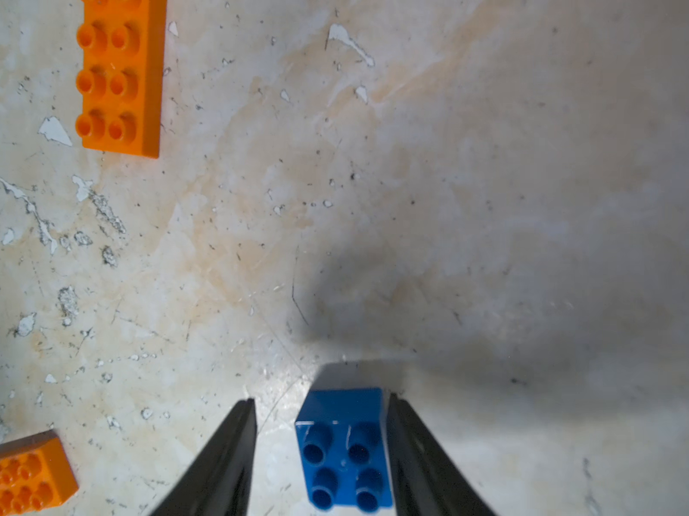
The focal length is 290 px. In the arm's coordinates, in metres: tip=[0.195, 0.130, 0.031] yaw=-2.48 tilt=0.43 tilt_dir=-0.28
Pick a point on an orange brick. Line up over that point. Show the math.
Orange brick: pixel (120, 36)
Spot straight below the gripper: (329, 373)
Offset right in the picture ≈ -0.083 m
Offset up in the picture ≈ 0.126 m
Picture right, in the arm's axes = (cos(yaw), sin(yaw)) = (cos(-2.48), sin(-2.48)) = (-0.789, -0.614)
Picture up, in the arm's axes = (-sin(yaw), cos(yaw)) = (0.614, -0.789)
Move = offset right × picture right + offset up × picture up = -0.083 × (-0.789, -0.614) + 0.126 × (0.614, -0.789) = (0.143, -0.048) m
Target = tip + move = (0.195, 0.130) + (0.143, -0.048) = (0.338, 0.082) m
Distance to move = √(0.143² + (-0.048)²) = 0.151 m
Lined up already (within 0.02 m)? 0.151 ≥ 0.02, so no
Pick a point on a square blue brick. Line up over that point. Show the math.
Square blue brick: pixel (341, 416)
Spot straight below the gripper: (329, 373)
Offset right in the picture ≈ 0.008 m
Offset up in the picture ≈ -0.004 m
Picture right, in the arm's axes = (cos(yaw), sin(yaw)) = (cos(-2.48), sin(-2.48)) = (-0.789, -0.614)
Picture up, in the arm's axes = (-sin(yaw), cos(yaw)) = (0.614, -0.789)
Move = offset right × picture right + offset up × picture up = 0.008 × (-0.789, -0.614) + (-0.004) × (0.614, -0.789) = (-0.009, -0.002) m
Target = tip + move = (0.195, 0.130) + (-0.009, -0.002) = (0.186, 0.128) m
Distance to move = √((-0.009)² + (-0.002)²) = 0.009 m
Lined up already (within 0.02 m)? 0.009 < 0.02, so yes
